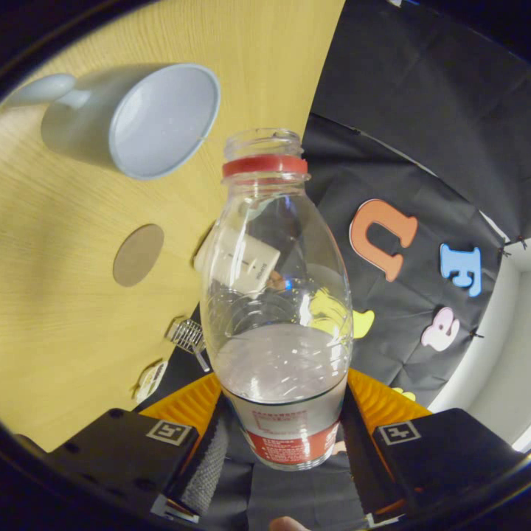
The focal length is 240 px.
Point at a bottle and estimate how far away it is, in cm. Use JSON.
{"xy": [276, 310], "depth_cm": 8.4}
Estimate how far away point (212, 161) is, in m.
0.352
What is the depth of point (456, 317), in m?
1.054
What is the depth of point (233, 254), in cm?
8.5
